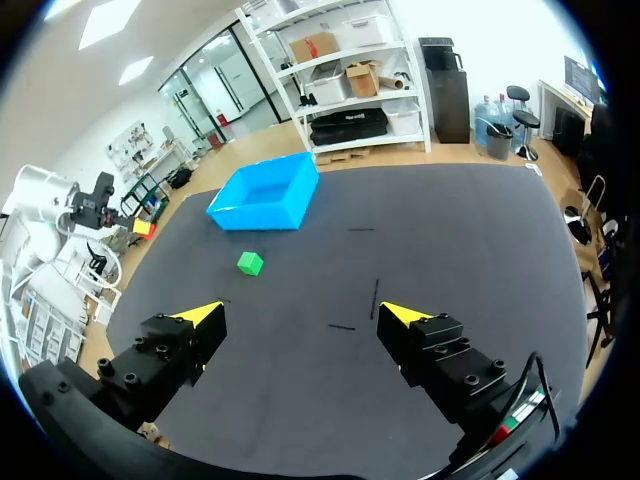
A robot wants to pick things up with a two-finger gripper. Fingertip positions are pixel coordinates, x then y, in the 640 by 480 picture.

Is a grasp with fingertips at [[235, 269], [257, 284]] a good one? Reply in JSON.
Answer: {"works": false, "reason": "slips"}

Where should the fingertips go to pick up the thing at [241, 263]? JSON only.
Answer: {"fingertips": [[247, 283], [257, 251]]}

